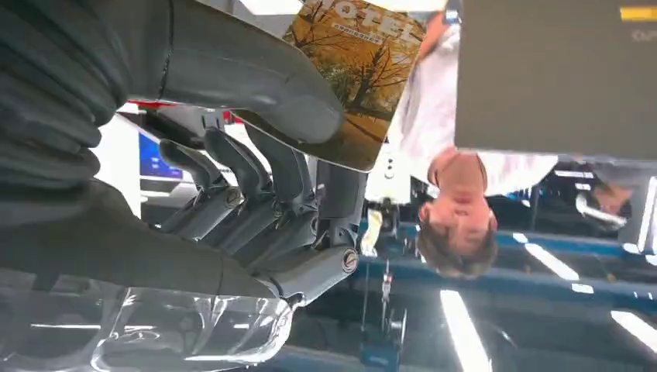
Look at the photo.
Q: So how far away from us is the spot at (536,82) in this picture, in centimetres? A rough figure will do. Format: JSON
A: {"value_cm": 32}
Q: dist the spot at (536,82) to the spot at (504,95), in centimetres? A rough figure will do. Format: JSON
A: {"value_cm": 3}
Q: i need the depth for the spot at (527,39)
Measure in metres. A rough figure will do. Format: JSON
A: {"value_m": 0.33}
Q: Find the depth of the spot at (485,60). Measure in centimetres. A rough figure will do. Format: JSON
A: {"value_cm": 33}
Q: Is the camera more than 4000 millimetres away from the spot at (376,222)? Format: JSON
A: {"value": false}
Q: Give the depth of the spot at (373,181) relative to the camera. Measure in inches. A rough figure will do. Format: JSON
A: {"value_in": 86}
